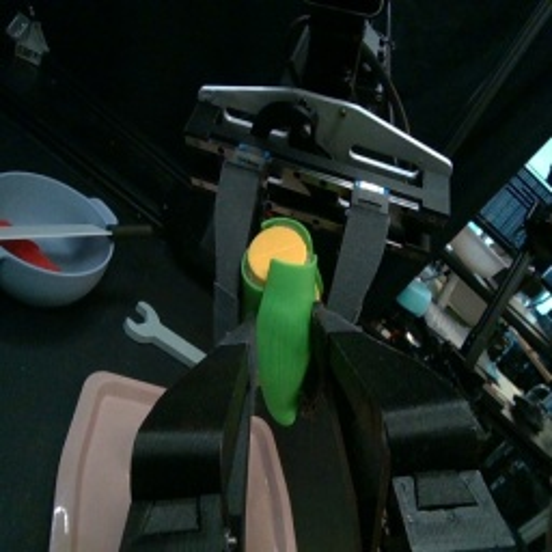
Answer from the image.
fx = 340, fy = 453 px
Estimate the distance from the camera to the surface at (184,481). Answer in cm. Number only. 6.9
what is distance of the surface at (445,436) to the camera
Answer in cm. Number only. 7.1
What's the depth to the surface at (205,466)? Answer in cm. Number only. 6.9
